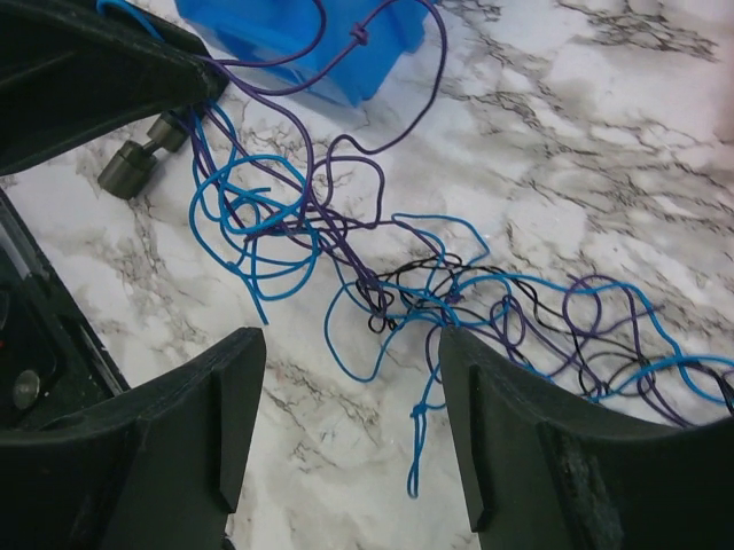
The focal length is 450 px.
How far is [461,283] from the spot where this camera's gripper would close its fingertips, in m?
0.117

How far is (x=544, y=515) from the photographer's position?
66 millimetres

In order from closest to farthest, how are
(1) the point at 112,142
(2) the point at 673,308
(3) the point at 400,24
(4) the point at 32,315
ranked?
1. (2) the point at 673,308
2. (3) the point at 400,24
3. (4) the point at 32,315
4. (1) the point at 112,142

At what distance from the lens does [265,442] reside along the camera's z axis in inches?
10.65

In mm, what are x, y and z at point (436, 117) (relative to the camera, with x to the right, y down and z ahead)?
(42, -100, 282)

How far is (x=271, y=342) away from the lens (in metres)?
0.286

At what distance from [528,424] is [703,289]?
189 millimetres

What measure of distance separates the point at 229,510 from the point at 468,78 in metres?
0.266

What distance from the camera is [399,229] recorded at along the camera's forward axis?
0.272 m

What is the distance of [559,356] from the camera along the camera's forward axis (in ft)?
0.732

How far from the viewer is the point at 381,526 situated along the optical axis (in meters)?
0.235

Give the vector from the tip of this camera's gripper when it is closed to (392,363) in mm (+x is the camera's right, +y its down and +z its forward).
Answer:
(19, 29, 104)

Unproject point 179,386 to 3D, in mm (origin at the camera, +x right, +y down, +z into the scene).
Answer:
(-39, 22, 92)

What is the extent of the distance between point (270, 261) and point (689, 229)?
0.236 metres

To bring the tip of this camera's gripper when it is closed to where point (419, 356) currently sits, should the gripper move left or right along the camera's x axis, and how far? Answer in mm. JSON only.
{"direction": "right", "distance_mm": 33}

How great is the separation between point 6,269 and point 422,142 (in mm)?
387

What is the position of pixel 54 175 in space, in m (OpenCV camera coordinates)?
(-0.293, -0.094, 0.413)

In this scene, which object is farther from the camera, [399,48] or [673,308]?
[399,48]

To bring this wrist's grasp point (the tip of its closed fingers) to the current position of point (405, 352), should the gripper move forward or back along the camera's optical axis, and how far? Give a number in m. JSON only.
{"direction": "forward", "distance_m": 0.104}

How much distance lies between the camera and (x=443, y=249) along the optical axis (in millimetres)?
259

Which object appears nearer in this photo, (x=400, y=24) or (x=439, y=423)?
(x=439, y=423)

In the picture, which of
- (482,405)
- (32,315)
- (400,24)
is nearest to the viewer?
(482,405)

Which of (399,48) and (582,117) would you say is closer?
(582,117)

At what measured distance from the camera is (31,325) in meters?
0.365

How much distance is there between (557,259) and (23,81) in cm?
23.0

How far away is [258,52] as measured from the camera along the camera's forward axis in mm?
295

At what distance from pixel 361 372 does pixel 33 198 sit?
1.219 feet
